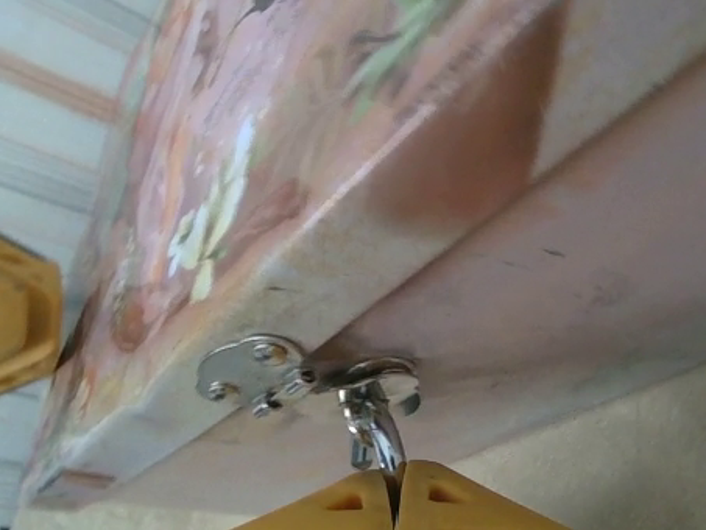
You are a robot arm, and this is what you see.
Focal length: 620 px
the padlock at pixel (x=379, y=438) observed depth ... 9.3cm
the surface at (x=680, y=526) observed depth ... 10.5cm
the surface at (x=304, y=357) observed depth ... 8.8cm
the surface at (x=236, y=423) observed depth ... 11.5cm
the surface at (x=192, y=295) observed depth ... 9.3cm
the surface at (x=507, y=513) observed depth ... 7.5cm
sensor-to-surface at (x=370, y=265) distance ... 7.1cm
